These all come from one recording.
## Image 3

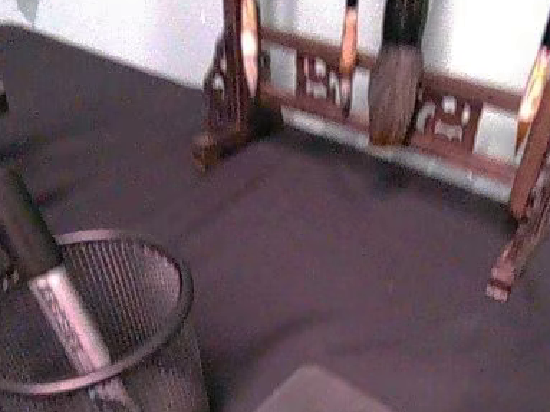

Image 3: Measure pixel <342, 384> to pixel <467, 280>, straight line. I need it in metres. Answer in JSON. {"answer_m": 0.115}
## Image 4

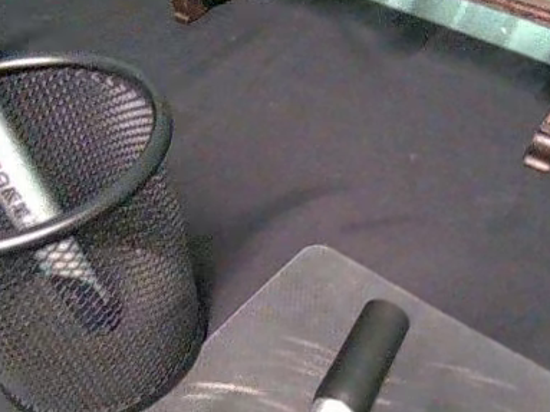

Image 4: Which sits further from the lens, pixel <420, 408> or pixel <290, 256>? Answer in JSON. {"answer": "pixel <290, 256>"}
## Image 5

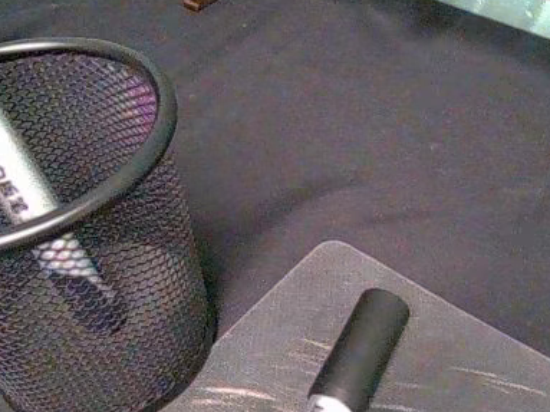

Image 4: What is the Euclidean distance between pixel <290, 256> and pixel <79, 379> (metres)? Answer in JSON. {"answer_m": 0.106}
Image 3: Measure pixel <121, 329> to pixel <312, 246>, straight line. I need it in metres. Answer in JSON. {"answer_m": 0.156}
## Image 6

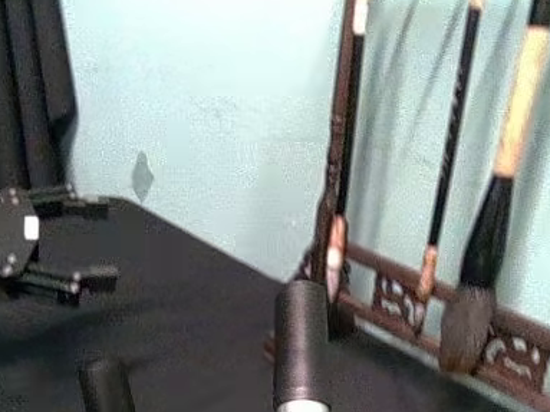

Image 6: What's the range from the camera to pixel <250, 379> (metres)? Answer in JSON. {"answer_m": 0.451}
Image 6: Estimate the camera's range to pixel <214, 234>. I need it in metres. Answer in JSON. {"answer_m": 0.722}
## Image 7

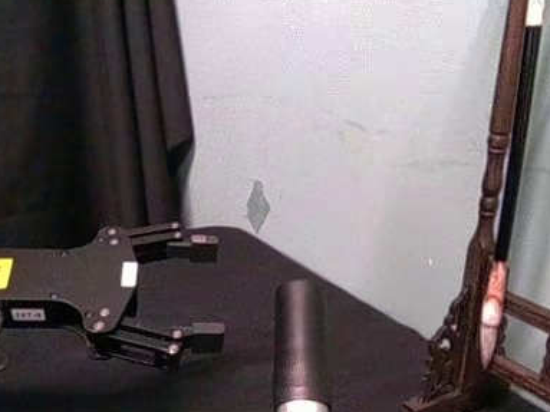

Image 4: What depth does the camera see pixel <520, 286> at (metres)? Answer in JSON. {"answer_m": 0.236}
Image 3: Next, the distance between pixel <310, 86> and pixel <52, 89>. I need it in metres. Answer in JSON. {"answer_m": 0.324}
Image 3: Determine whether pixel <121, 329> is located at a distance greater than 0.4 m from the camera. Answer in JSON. {"answer": false}
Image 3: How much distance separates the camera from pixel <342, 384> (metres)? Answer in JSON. {"answer_m": 0.287}
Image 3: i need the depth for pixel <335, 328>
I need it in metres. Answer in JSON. {"answer_m": 0.321}
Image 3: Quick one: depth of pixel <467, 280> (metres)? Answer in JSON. {"answer_m": 0.350}
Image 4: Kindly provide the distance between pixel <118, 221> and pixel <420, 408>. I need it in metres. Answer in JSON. {"answer_m": 0.126}
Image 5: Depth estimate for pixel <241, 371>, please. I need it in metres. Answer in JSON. {"answer_m": 0.197}
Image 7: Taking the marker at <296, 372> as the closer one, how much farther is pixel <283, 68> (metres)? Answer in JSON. {"answer_m": 0.530}
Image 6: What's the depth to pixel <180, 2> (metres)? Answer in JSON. {"answer_m": 0.700}
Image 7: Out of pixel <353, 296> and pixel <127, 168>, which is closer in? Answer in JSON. {"answer": "pixel <353, 296>"}
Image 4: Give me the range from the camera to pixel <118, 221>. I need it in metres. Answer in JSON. {"answer_m": 0.146}
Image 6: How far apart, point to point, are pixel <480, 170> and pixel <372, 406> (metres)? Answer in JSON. {"answer_m": 0.198}
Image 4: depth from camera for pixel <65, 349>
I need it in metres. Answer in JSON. {"answer_m": 0.164}
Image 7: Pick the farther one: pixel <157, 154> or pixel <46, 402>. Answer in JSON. {"answer": "pixel <157, 154>"}
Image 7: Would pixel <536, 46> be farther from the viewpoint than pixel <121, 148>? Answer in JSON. {"answer": false}
